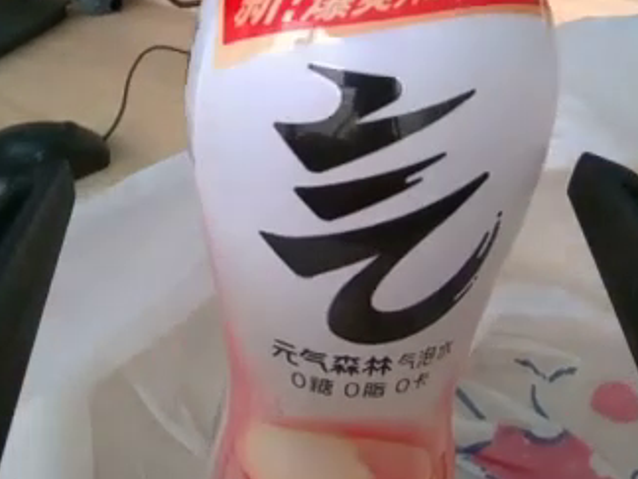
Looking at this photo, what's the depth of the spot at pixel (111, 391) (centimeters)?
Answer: 20.3 cm
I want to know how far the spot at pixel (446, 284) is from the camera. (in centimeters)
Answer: 10.3 cm
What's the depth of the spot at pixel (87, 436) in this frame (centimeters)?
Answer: 18.9 cm
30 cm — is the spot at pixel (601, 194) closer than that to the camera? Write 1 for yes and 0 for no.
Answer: 1
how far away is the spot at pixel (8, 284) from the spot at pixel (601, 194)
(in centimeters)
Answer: 9.8 cm
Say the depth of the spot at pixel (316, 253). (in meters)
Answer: 0.095 m
